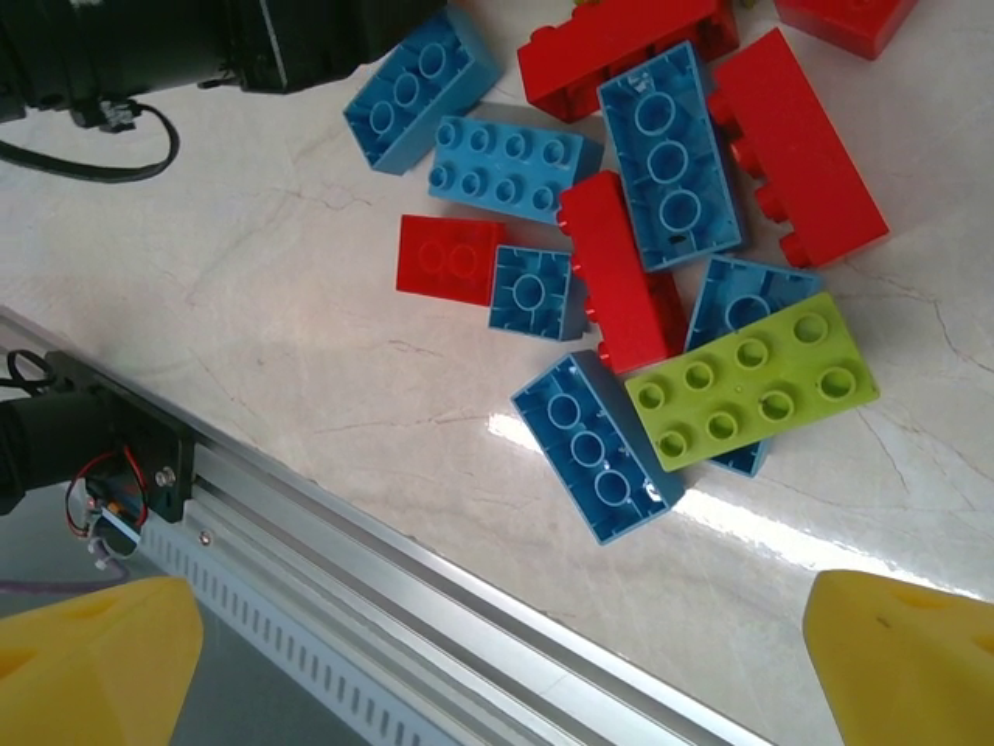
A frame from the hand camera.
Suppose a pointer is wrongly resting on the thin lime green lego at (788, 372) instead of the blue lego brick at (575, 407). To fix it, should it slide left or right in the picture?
Left.

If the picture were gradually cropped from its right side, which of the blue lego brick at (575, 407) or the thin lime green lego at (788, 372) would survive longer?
The blue lego brick.

